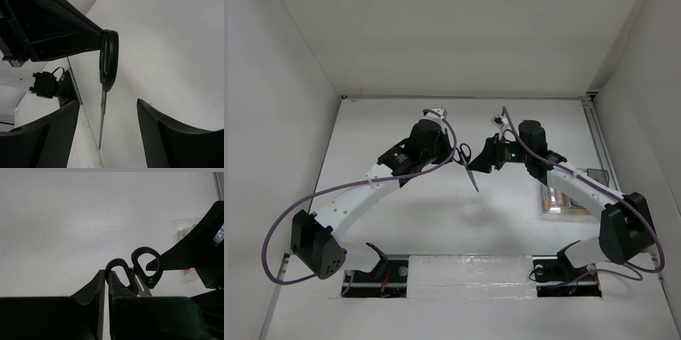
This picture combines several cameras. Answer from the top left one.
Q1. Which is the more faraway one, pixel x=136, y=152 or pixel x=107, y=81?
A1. Pixel x=136, y=152

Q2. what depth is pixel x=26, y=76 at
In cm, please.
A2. 42.8 cm

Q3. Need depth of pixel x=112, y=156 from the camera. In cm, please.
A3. 36.1 cm

